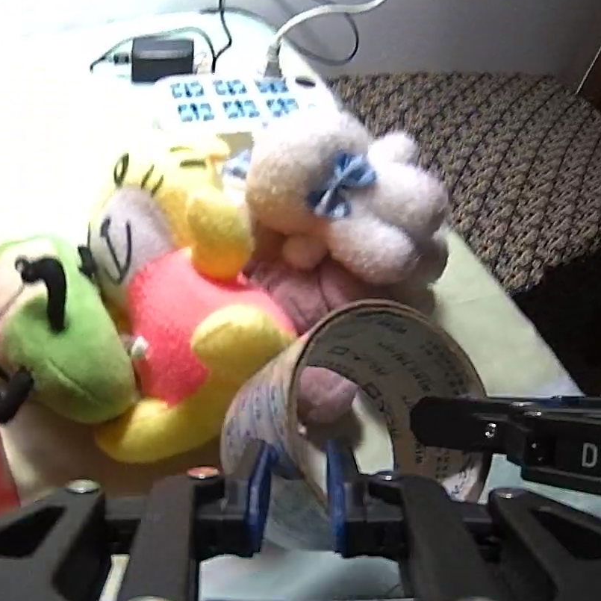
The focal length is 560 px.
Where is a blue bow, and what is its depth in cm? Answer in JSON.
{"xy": [352, 170], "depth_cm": 31.4}
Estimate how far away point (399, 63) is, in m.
0.947
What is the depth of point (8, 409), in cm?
24.5
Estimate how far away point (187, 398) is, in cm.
28.0
